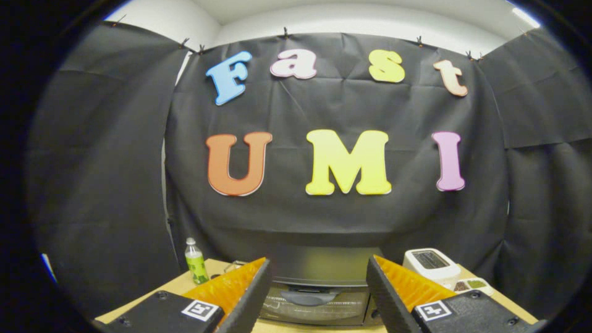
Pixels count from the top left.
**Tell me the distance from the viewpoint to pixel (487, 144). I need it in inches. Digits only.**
25.5

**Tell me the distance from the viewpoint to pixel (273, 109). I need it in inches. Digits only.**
33.7

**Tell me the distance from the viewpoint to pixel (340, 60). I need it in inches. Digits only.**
33.8

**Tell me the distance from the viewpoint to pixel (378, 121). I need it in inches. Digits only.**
31.4

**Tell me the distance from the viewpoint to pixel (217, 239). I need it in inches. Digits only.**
30.4

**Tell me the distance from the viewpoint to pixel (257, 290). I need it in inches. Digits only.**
3.9

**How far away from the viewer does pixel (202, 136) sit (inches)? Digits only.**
34.1

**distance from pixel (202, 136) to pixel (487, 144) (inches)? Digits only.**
56.2

